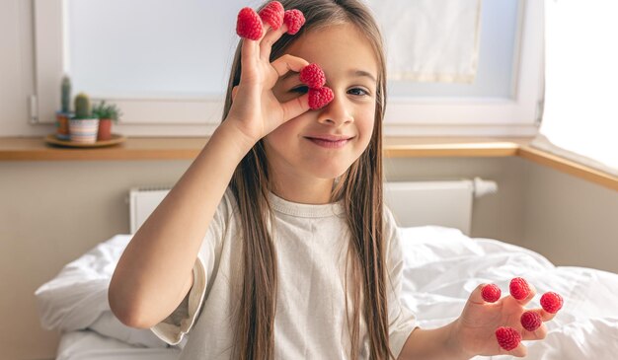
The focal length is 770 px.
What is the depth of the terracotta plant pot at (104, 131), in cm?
224.4
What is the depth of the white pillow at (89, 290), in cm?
159.6
